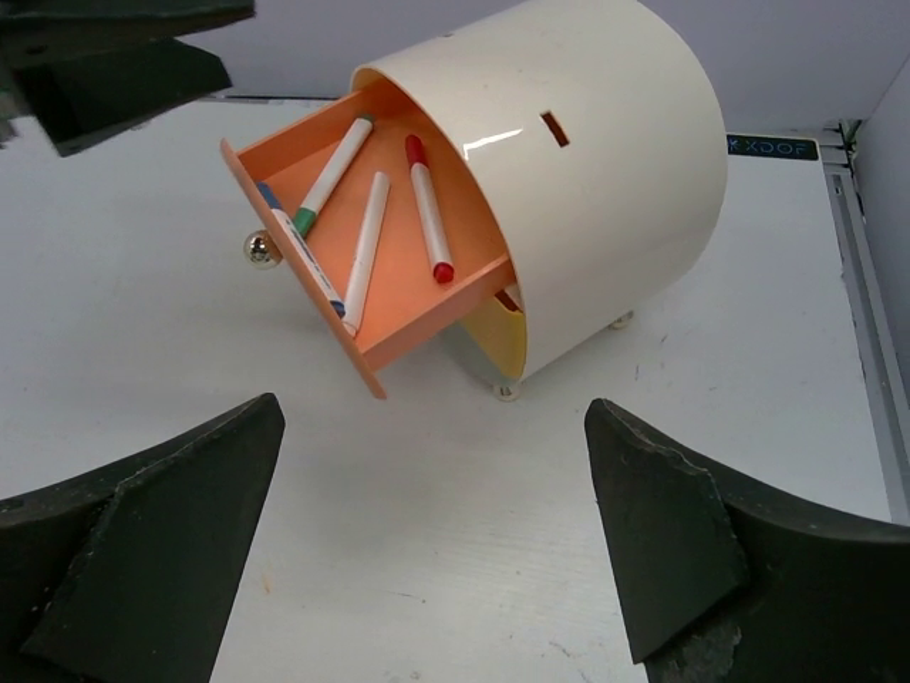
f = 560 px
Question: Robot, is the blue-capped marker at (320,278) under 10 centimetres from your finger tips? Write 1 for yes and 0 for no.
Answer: 0

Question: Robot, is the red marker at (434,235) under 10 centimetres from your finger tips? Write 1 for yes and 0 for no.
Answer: 0

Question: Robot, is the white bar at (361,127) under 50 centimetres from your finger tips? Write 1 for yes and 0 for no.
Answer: 1

